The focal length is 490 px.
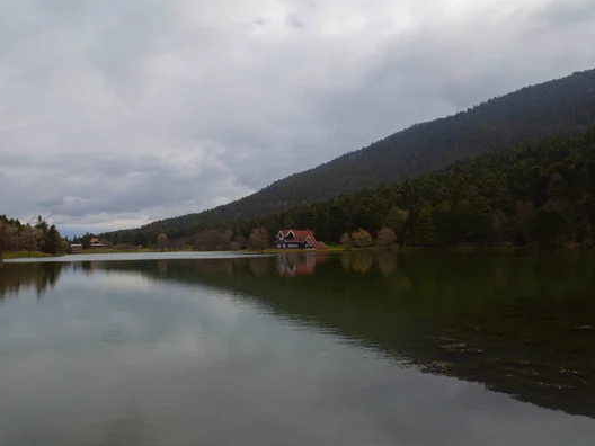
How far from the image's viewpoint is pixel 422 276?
49017 millimetres

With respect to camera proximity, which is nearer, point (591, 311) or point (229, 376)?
point (229, 376)

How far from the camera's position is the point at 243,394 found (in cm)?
1447

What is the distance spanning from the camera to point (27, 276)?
61622 millimetres

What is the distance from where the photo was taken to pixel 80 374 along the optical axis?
55.4ft

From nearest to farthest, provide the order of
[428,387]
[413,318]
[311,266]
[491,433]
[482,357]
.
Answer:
[491,433], [428,387], [482,357], [413,318], [311,266]

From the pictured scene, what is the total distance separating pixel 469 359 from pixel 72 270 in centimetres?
7051

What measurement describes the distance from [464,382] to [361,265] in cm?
5664

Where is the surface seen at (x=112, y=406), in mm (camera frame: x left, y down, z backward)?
(5237, 5179, -13670)

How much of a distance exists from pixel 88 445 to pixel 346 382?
25.3ft

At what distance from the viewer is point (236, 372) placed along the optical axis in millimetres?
16914

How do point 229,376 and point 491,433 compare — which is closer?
point 491,433

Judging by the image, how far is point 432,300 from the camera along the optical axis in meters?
32.1

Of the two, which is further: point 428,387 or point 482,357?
point 482,357

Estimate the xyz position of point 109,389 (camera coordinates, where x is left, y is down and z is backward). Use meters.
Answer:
(5.89, 5.23, -15.20)

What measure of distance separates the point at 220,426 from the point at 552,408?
8476 millimetres

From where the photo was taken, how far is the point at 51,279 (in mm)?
56559

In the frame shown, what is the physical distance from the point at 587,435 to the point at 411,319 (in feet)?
46.7

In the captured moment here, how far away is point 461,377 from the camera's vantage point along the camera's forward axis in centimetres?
1540

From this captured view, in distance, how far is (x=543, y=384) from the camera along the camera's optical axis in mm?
14469

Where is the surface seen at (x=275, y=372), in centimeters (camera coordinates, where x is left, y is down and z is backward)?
(76, 515, -1681)

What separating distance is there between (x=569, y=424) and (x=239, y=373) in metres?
9.82

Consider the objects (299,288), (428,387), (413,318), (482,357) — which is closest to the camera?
(428,387)
